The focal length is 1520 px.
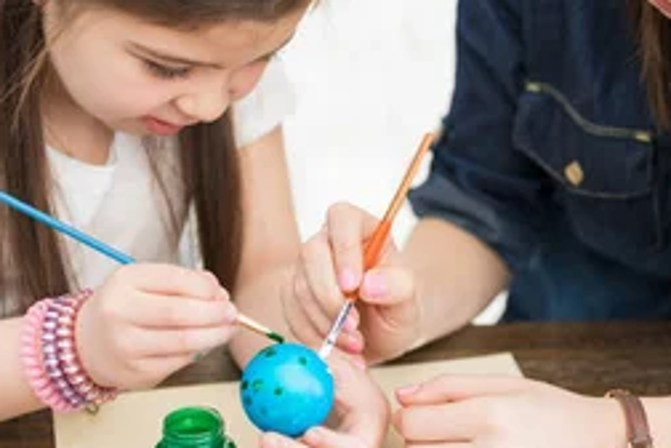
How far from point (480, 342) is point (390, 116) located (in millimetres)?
1205

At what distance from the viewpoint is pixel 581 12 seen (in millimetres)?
1273

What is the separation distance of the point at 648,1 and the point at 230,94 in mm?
317

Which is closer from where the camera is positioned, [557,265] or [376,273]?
[376,273]

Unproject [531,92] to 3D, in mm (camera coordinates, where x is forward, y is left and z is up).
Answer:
(1334, -173, 116)

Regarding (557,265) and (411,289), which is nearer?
(411,289)

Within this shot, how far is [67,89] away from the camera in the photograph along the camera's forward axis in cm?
120

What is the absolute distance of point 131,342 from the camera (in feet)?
3.32

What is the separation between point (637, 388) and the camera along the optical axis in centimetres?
114

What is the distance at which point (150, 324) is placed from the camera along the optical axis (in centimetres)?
102

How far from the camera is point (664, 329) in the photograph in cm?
122

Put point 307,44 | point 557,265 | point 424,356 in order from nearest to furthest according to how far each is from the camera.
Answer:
point 424,356, point 557,265, point 307,44

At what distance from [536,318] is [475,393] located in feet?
1.59

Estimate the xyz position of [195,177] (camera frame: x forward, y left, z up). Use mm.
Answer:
(1313, 119, 40)

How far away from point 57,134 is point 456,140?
356 mm

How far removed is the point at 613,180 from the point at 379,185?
114 cm

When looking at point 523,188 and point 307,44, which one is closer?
point 523,188

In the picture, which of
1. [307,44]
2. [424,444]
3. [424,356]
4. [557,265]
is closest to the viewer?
[424,444]

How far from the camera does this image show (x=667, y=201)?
1.32 metres

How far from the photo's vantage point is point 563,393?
41.9 inches

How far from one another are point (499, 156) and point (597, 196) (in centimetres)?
10

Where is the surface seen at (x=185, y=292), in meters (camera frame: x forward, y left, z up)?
(1.03, 0.10, -0.05)

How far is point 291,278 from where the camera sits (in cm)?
120
